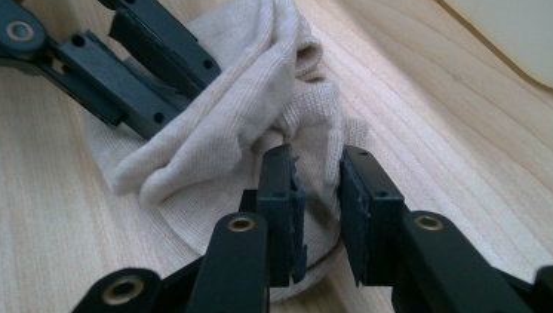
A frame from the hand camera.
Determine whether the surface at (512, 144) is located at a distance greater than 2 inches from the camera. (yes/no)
Yes
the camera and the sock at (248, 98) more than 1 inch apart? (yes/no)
Yes
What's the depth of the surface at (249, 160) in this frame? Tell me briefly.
3.8 inches or so.
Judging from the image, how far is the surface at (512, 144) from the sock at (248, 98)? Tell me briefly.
Close to 4.0 inches.
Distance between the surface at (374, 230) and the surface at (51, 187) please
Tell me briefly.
Around 4.8 inches, point to point.
